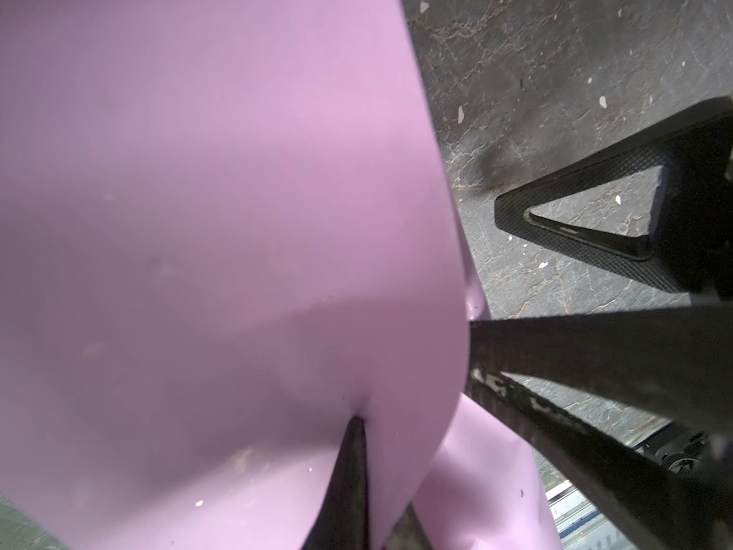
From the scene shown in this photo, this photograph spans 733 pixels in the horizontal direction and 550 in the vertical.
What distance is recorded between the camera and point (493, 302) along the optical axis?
0.189 metres

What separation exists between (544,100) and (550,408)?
14.5cm

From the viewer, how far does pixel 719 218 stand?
0.352 feet

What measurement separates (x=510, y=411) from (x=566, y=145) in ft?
0.492

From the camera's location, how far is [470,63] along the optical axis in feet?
0.458

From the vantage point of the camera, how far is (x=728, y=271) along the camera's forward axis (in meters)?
0.105

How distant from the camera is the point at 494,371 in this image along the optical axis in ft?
0.257

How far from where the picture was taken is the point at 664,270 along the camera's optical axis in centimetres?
12.3

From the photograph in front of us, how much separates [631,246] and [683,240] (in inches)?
0.63

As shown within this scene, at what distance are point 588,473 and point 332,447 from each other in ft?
0.232

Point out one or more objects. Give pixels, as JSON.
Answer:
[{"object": "sheet", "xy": [190, 214]}]

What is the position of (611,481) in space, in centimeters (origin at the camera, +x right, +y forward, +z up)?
(5.5, 7.1, -4.3)

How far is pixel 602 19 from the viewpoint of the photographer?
148mm

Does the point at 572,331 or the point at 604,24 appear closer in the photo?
the point at 572,331

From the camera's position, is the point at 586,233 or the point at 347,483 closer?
the point at 347,483

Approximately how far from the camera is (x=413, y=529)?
62 mm

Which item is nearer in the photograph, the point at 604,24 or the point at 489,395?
the point at 489,395

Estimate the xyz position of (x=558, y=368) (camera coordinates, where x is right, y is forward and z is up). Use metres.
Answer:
(0.039, 0.063, -0.018)
